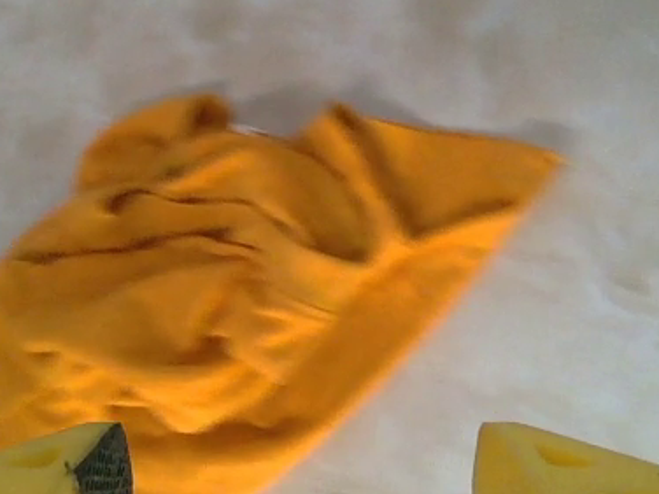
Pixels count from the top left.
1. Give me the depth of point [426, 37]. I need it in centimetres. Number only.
29.8
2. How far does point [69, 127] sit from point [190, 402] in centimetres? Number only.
22.3
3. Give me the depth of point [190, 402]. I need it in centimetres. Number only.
27.6
